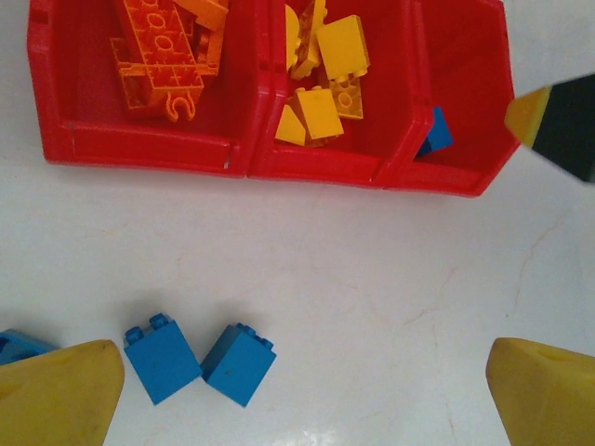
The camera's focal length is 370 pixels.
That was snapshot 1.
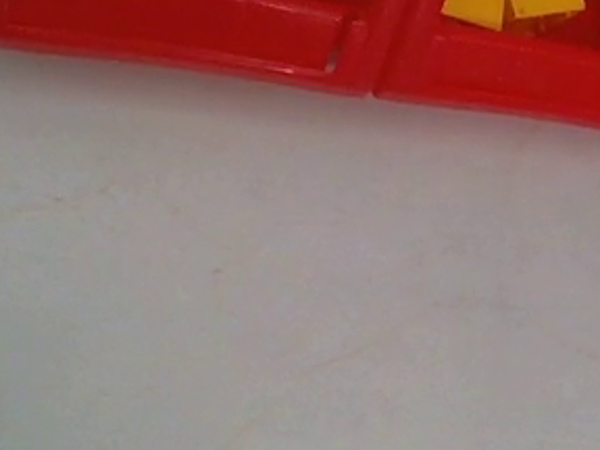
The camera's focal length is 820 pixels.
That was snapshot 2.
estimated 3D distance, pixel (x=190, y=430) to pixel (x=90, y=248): 6.3 cm
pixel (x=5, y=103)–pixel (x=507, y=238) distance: 17.4 cm
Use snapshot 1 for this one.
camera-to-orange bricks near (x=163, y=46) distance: 22.1 cm
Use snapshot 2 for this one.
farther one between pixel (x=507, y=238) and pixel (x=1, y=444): pixel (x=507, y=238)
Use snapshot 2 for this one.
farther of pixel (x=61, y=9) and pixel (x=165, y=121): pixel (x=165, y=121)
